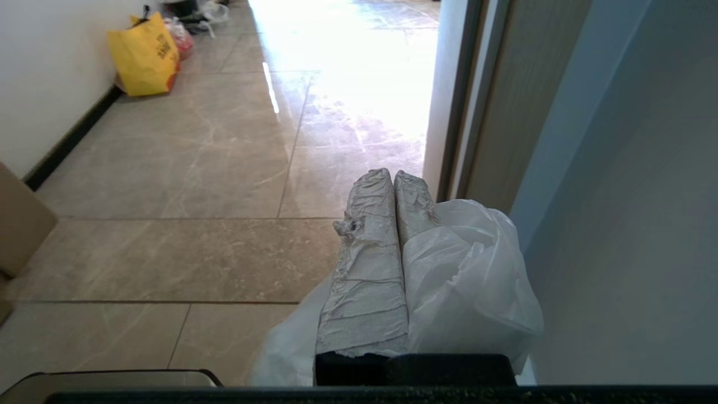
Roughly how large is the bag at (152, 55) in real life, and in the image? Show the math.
True size: about 25.2 cm
Edge pixels: (117, 70), (175, 46)
Size in the image = sqrt((175 - 117)^2 + (70 - 46)^2) = 63 px
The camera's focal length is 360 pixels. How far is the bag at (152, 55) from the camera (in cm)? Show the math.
Depth = focal length * true size / size in the image = 360 * 25.2 / 63 = 144.0 cm
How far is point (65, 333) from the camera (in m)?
0.796
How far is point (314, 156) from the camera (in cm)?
117.4
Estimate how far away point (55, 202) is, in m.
1.076
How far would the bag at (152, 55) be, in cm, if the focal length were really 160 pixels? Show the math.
Depth = focal length * true size / size in the image = 160 * 25.2 / 63 = 64.0 cm
